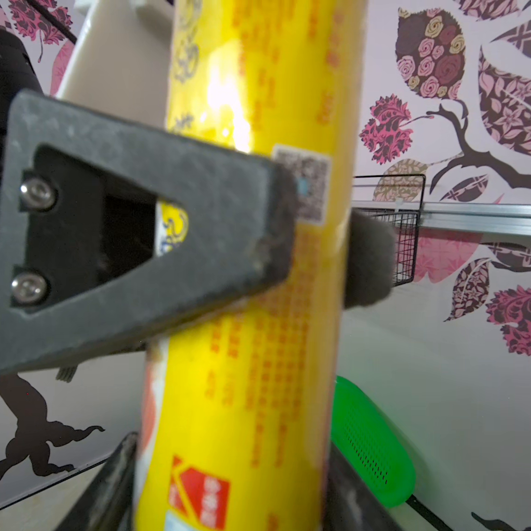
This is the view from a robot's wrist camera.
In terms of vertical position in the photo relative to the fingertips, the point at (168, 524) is further down.
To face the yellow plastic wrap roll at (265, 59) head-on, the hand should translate 7 mm right and 94 mm up.
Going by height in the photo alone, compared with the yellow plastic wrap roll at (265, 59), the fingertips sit lower.
